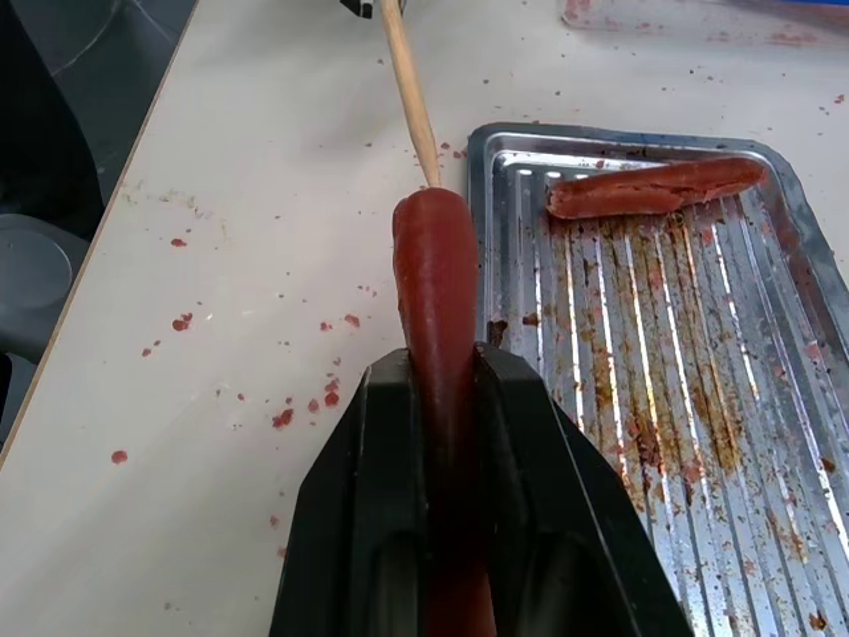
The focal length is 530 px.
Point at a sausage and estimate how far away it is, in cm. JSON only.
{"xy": [653, 191], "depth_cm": 20.4}
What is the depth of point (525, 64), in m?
0.265
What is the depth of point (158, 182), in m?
0.215
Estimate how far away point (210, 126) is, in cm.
23.2
